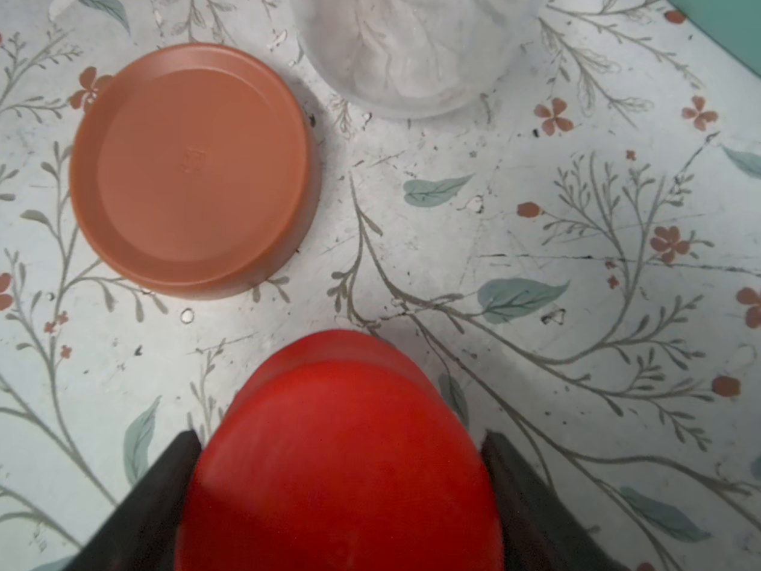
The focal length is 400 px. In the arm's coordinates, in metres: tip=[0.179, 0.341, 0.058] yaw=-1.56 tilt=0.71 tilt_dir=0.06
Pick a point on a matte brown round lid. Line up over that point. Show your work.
Matte brown round lid: pixel (194, 169)
Going straight down, the gripper lands at: (349, 422)
Error right in the image ≈ -0.051 m
Error up in the image ≈ 0.077 m
Image right, in the arm's axes = (cos(yaw), sin(yaw)) = (cos(-1.56), sin(-1.56)) = (0.011, -1.000)
Image up, in the arm's axes = (-sin(yaw), cos(yaw)) = (1.000, 0.011)
Move = error right × image right + error up × image up = -0.051 × (0.011, -1.000) + 0.077 × (1.000, 0.011) = (0.076, 0.052) m
Target = tip + move = (0.179, 0.341) + (0.076, 0.052) = (0.255, 0.393) m
Distance to move = √(0.076² + 0.052²) = 0.092 m
Lined up before moving (within 0.02 m)? 0.092 ≥ 0.02, so no
